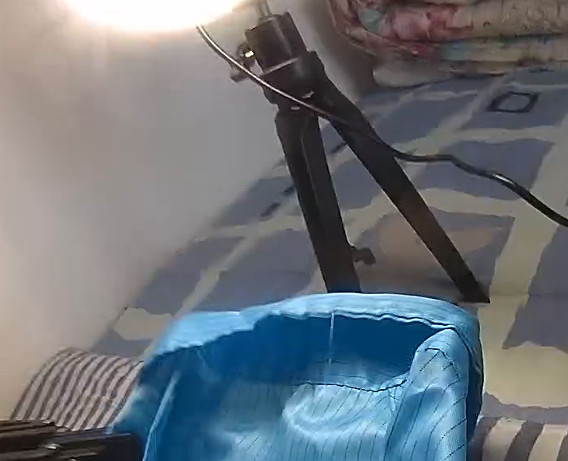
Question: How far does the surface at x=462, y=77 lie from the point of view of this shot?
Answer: Close to 29.6 in.

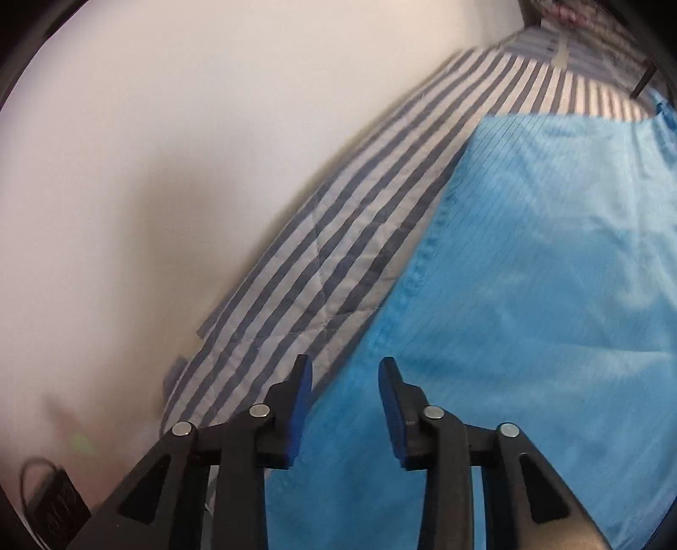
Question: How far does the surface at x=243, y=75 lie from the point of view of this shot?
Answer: Close to 7.0 in.

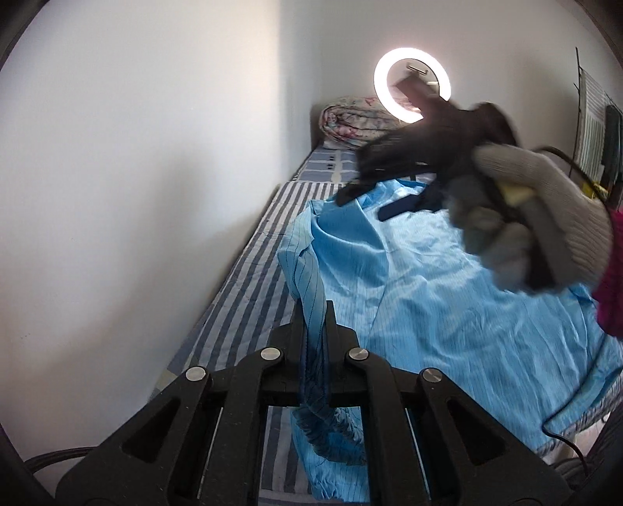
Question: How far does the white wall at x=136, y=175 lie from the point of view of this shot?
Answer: Close to 8.3 in.

